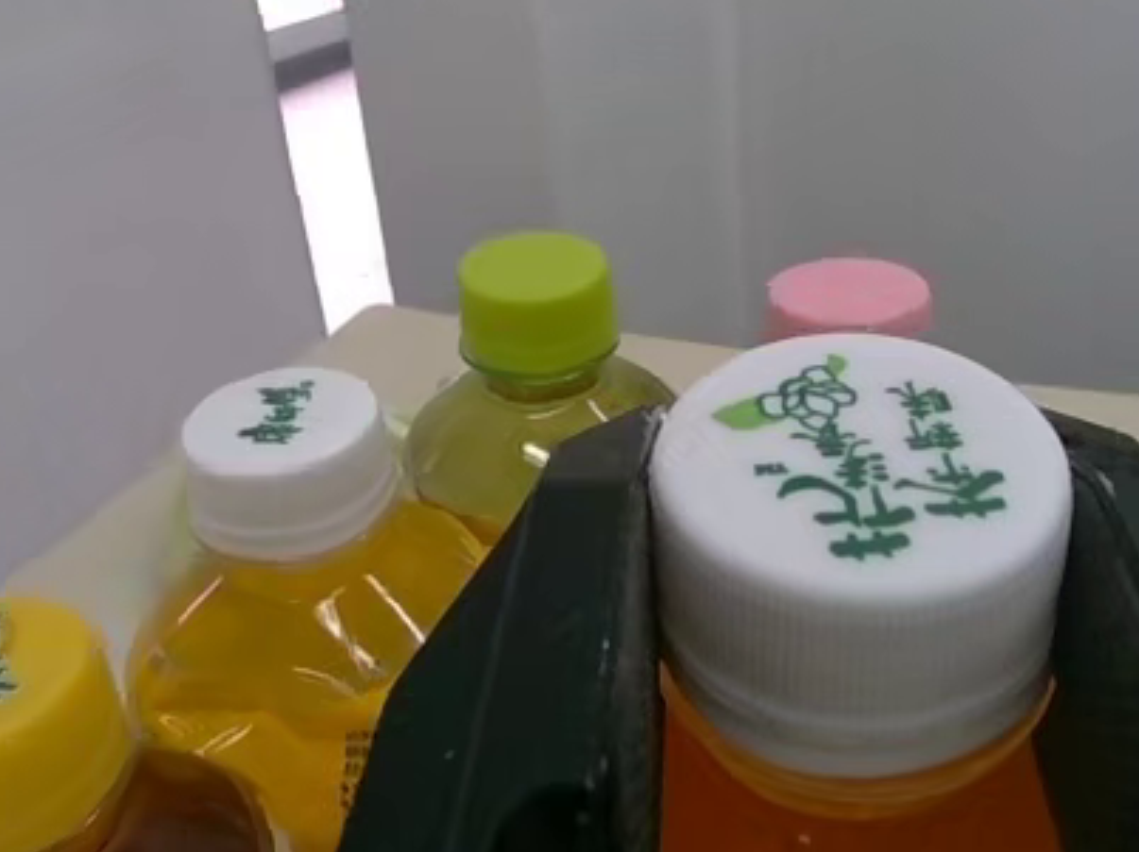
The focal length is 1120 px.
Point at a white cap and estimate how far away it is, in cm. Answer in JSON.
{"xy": [859, 493], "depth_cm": 7.9}
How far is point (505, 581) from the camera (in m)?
0.070
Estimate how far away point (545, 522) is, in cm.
7.5
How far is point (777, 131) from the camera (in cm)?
94.3
